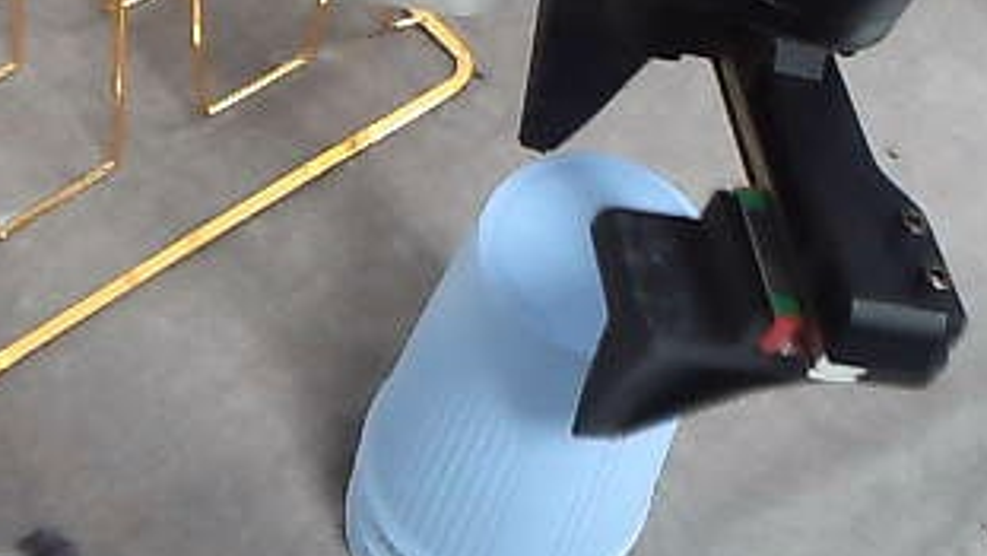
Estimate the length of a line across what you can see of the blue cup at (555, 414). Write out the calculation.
True size ≈ 7.0 cm
Opposite edges: (408, 341), (658, 466)
Apparent size = √((658 - 408)² + (466 - 341)²) = 280 px
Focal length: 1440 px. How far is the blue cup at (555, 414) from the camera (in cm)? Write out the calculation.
Distance from the camera = focal length · true size / apparent size = 1440 · 7.0 / 280 = 36.0 cm
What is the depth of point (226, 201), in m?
0.481
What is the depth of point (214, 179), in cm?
48.4
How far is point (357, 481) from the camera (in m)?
0.416
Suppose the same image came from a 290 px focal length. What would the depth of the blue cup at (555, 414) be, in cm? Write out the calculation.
Distance from the camera = focal length · true size / apparent size = 290 · 7.0 / 280 = 7.2 cm
